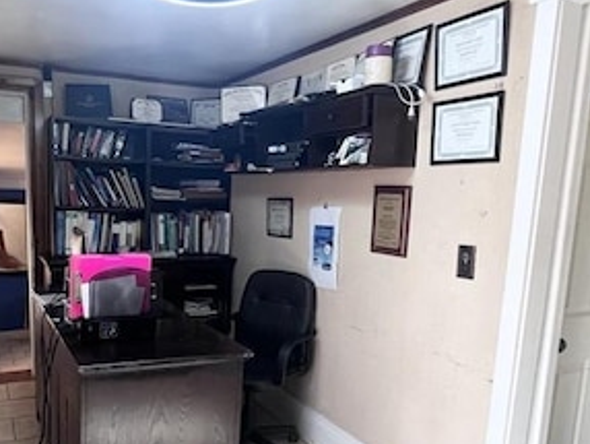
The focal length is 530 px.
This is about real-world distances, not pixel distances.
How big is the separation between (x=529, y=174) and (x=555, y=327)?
22.4 inches

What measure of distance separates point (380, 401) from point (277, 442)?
0.82m

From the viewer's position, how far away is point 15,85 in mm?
3409

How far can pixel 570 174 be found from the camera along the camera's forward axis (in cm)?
205

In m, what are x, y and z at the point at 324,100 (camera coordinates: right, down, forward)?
(0.11, -0.56, 2.65)

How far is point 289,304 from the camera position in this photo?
3189 millimetres

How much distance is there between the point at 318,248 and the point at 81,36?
1.76 m

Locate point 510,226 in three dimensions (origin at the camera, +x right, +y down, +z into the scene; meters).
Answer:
(0.75, 0.03, 2.07)

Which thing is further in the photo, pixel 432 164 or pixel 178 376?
pixel 432 164

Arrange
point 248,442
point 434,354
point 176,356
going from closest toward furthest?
point 176,356 → point 434,354 → point 248,442

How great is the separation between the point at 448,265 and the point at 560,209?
0.46m

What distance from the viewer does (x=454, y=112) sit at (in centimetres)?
231

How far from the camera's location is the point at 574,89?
2033 millimetres

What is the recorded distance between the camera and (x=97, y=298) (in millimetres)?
2043

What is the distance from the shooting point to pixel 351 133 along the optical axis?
2558 mm

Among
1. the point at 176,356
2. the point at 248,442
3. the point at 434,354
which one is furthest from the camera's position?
the point at 248,442

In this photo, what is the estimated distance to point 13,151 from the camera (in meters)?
4.66

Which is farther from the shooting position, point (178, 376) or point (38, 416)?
point (38, 416)

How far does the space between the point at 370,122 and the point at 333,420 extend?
5.34 ft

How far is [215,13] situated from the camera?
2.57 metres

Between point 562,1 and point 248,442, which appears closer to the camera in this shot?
point 562,1

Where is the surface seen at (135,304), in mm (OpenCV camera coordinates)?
(-682, 354, 2135)

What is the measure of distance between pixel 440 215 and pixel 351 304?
75 cm
